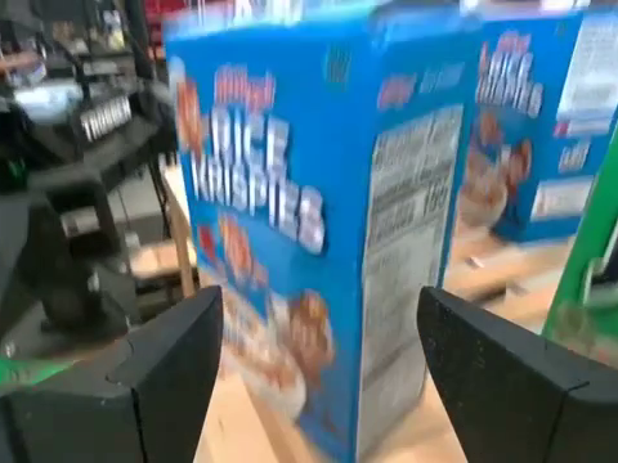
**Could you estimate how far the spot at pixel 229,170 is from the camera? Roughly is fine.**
From where the picture was taken, the spot at pixel 229,170 is about 5 inches away.

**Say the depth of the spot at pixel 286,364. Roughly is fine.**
The distance between the camera and the spot at pixel 286,364 comes out to 5 inches.

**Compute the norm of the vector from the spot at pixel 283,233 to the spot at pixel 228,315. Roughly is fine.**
The straight-line distance between the spot at pixel 283,233 and the spot at pixel 228,315 is 2 inches.

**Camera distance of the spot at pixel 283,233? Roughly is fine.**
Along the camera's viewing axis, the spot at pixel 283,233 is 4 inches out.

